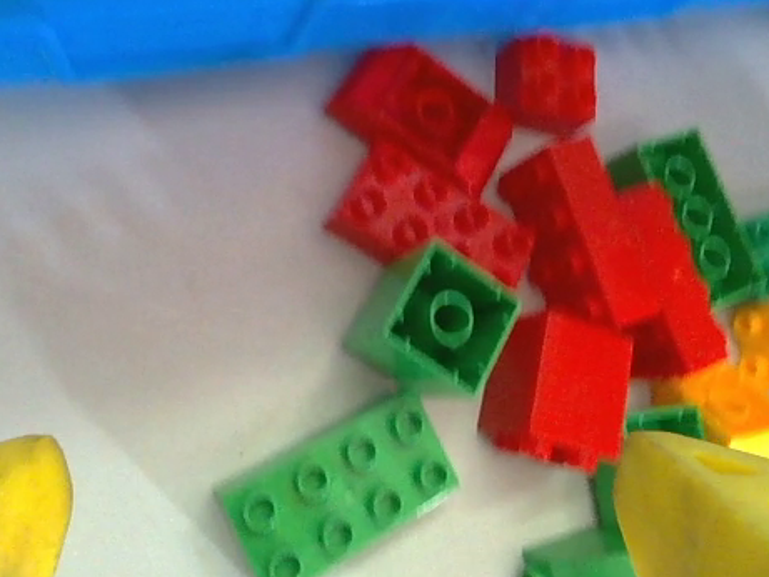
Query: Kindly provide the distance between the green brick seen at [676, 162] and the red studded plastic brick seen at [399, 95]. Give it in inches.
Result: 4.3 inches
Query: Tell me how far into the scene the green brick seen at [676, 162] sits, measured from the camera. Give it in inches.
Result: 9.6 inches
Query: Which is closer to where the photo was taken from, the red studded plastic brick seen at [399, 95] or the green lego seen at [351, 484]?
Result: the green lego
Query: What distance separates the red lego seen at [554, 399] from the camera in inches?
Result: 7.7 inches
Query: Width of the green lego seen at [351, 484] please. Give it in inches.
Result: 1.3 inches
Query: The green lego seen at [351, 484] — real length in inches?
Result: 2.5 inches
